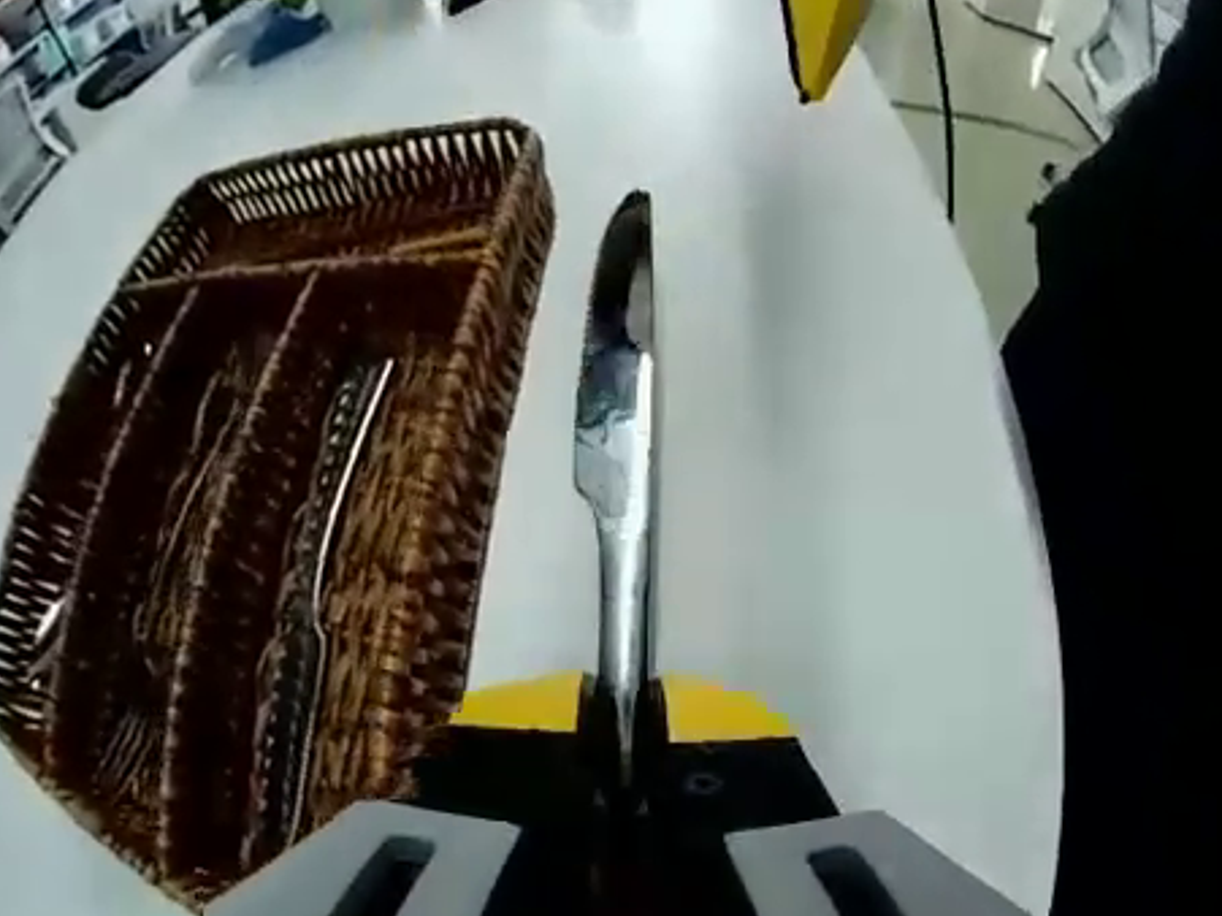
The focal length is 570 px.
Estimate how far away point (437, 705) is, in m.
0.150
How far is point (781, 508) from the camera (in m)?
0.196
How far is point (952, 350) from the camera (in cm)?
22.7
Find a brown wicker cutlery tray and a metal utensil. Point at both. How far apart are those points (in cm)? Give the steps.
Brown wicker cutlery tray: at (234, 608), depth ≈ 16.2 cm
Metal utensil: at (621, 369), depth ≈ 14.1 cm
Offset in the image plane ≈ 16.4 cm
Depth offset = 16.2 - 14.1 = 2.1 cm
Straight-line distance = √(offset in the image plane² + depth offset²) = √(16.4² + 2.1²) = 16.5 cm
